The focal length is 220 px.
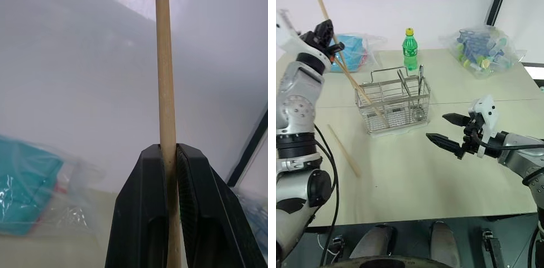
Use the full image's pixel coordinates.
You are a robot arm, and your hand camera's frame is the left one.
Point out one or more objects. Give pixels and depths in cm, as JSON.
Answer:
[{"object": "stick", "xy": [164, 84], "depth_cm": 9.7}]

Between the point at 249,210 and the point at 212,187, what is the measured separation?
2.075ft

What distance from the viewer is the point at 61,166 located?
462 millimetres

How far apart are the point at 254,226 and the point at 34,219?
1.625 ft

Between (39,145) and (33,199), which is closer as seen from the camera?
(33,199)

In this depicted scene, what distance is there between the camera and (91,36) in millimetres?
464

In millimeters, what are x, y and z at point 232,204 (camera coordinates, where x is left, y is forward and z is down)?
(-29, 62, 21)

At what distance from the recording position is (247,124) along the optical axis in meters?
0.716

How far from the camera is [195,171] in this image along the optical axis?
7.1 centimetres

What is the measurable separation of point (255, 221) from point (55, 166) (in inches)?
19.65

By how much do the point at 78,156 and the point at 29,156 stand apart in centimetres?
11.6

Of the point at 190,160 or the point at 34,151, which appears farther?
the point at 34,151

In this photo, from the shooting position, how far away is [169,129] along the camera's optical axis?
9.4 centimetres

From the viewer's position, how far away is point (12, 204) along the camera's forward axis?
13.13 inches

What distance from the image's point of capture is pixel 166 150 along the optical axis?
0.092 m

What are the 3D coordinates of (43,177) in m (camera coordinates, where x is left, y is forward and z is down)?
(0.157, 0.393, 0.077)

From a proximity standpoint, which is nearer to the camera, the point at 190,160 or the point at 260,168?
the point at 190,160

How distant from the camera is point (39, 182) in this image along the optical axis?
1.244 ft
